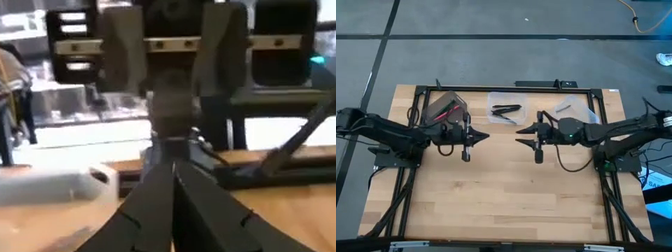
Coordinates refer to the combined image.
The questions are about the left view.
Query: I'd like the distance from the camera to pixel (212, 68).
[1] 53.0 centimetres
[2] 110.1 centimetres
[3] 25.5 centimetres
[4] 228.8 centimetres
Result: [3]
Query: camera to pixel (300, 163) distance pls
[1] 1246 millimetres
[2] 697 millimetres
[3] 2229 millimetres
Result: [2]
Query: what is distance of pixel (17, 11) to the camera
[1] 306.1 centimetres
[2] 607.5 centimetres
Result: [1]
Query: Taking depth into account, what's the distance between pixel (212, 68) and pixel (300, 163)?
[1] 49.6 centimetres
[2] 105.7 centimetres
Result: [1]
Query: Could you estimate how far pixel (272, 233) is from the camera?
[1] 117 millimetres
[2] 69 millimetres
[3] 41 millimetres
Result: [2]
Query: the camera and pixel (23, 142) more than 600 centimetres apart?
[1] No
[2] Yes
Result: [1]
